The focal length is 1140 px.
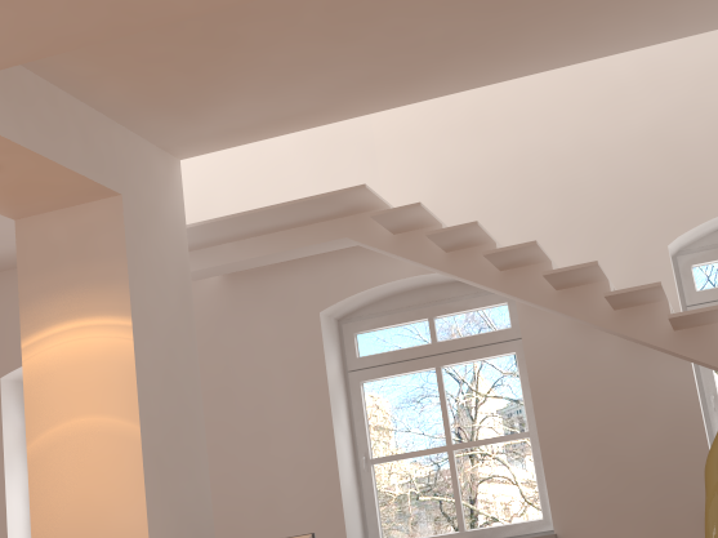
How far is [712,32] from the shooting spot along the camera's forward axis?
7.06 metres

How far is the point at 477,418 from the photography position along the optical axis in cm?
922

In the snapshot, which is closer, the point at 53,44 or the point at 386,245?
the point at 53,44

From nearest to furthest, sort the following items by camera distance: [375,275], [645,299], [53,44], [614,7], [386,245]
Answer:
[53,44] < [614,7] < [645,299] < [386,245] < [375,275]

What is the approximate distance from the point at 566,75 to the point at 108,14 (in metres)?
3.92

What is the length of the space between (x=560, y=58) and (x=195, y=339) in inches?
99.2

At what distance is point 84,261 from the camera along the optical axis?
5.97 meters

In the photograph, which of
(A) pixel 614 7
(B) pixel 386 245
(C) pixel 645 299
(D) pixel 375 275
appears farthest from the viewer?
(D) pixel 375 275

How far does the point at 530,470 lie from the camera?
29.5ft

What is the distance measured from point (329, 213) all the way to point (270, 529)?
2109 millimetres

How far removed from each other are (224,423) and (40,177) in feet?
8.50

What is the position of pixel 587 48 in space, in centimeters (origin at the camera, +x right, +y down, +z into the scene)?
(119, -115, 586)

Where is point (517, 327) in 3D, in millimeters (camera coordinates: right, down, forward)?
(1040, 381, 7449)

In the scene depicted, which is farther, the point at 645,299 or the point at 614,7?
the point at 645,299

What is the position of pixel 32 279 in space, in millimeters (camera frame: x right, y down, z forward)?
(-1675, 51, 6049)

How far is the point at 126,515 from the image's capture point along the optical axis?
18.4 ft

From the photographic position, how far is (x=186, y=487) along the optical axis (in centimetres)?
600

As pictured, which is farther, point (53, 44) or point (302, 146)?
point (302, 146)

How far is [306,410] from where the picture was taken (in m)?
7.47

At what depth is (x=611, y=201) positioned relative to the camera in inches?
278

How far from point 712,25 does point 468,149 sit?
208 centimetres

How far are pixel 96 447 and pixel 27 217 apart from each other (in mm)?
1290

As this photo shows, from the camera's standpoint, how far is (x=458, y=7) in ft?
17.2
